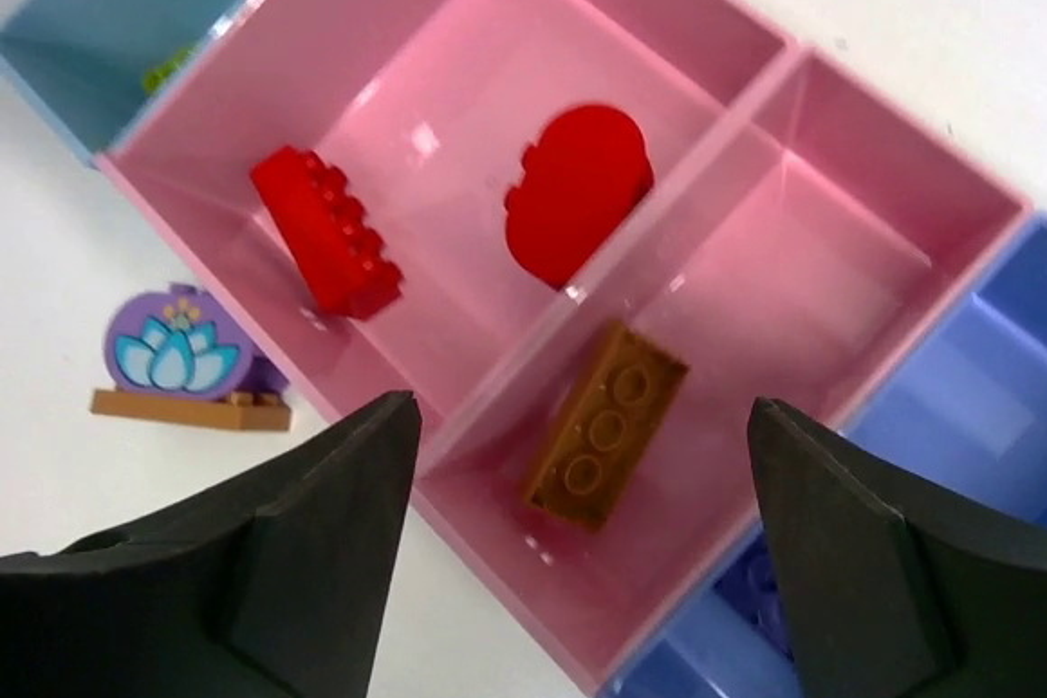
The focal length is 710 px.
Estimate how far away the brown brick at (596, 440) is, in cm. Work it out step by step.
True span ≈ 6.9 cm
Opposite edges: (556, 515), (652, 341)
Apparent span = sqrt((652 - 556)^2 + (515 - 341)^2) = 199 px
Depth = focal length * true span / apparent span = 710 * 6.9 / 199 = 24.6 cm
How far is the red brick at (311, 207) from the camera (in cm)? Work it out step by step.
True span ≈ 7.0 cm
Opposite edges: (278, 150), (373, 315)
Apparent span = sqrt((373 - 278)^2 + (315 - 150)^2) = 190 px
Depth = focal length * true span / apparent span = 710 * 7.0 / 190 = 26.2 cm
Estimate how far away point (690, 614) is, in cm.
23.8
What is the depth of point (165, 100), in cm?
23.1
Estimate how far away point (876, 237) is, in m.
0.25
